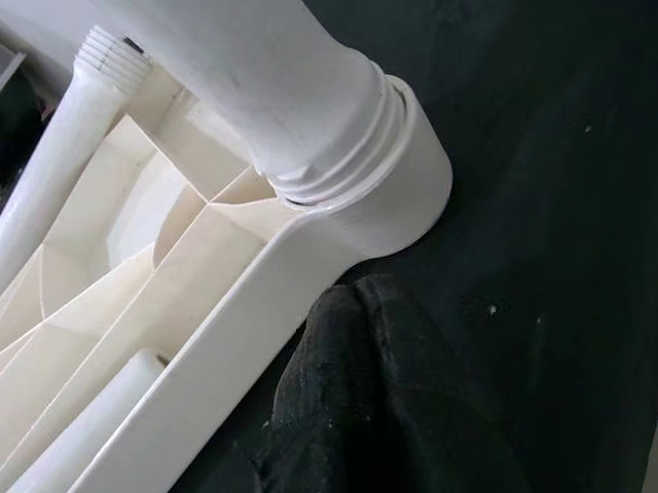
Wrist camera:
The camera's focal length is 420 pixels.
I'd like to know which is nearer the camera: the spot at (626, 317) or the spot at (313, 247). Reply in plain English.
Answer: In this photo, of the spot at (626, 317) and the spot at (313, 247), the one closer to the camera is the spot at (626, 317).
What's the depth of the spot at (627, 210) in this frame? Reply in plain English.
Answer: From the lens, the spot at (627, 210) is about 124 millimetres away.
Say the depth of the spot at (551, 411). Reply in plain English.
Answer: In this image, the depth of the spot at (551, 411) is roughly 113 millimetres.
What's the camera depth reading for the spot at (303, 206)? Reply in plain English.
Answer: In this image, the depth of the spot at (303, 206) is roughly 140 millimetres.
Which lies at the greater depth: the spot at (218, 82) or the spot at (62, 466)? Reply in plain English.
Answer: Looking at the spot at (218, 82) and the spot at (62, 466), the one further back is the spot at (62, 466).
